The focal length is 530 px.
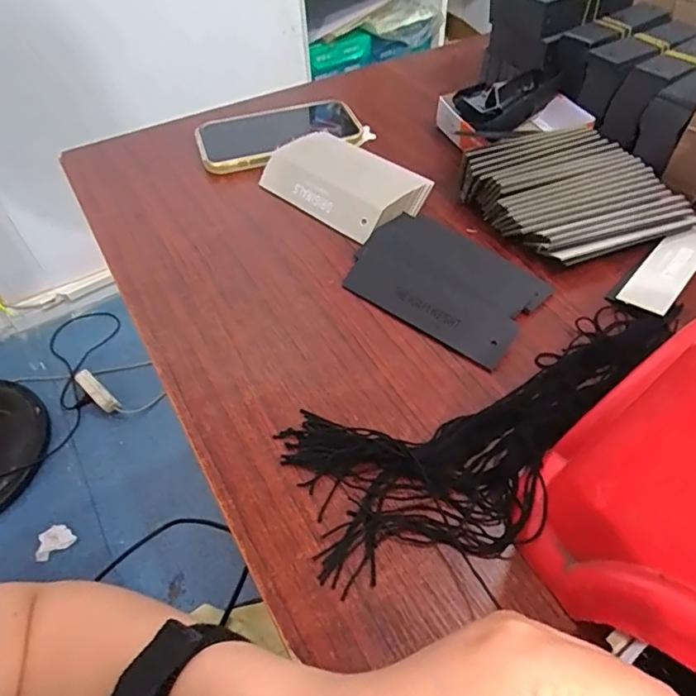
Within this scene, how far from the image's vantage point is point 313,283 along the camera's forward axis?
394 mm

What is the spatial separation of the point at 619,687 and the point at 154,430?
1.19 m

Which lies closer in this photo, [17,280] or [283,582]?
[283,582]

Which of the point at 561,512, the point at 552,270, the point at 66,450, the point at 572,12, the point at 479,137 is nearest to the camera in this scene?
the point at 561,512

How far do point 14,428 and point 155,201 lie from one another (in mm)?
1038

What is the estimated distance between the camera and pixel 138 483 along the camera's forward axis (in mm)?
1140

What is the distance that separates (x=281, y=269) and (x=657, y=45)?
0.39m

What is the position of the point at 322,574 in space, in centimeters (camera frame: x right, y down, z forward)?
(-1.2, 11.1, 26.1)

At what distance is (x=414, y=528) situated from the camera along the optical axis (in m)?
0.27

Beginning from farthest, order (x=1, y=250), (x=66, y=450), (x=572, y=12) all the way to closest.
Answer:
(x=1, y=250)
(x=66, y=450)
(x=572, y=12)

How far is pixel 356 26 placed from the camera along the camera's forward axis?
4.531ft

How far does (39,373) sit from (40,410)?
15.2cm

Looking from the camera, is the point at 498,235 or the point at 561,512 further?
the point at 498,235

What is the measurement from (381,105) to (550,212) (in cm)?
24.0

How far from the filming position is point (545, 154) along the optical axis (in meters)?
0.43

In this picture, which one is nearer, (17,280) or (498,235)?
(498,235)

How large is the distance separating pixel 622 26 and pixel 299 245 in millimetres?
366

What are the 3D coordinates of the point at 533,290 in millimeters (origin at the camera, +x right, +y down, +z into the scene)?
(130, -40, 372)

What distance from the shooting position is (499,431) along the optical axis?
296mm

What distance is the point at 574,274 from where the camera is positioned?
1.291 ft

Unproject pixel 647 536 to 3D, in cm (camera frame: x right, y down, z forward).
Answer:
(11.3, 7.1, 20.1)

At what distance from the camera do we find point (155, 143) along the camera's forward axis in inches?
20.94

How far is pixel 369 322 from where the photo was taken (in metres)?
0.37
